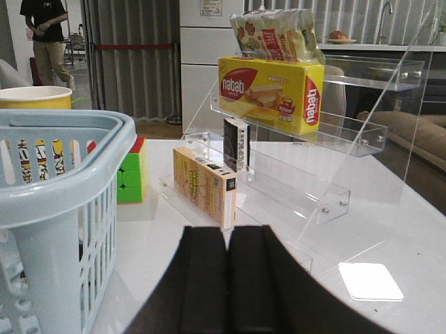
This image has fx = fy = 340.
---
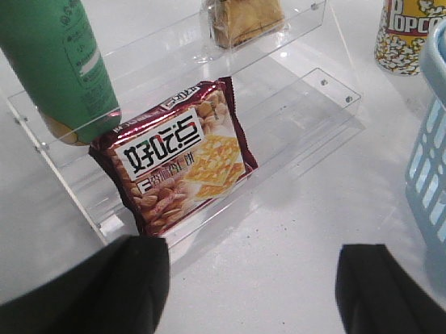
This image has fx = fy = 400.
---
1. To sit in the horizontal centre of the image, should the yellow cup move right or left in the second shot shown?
Left.
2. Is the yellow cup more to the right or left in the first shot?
Left.
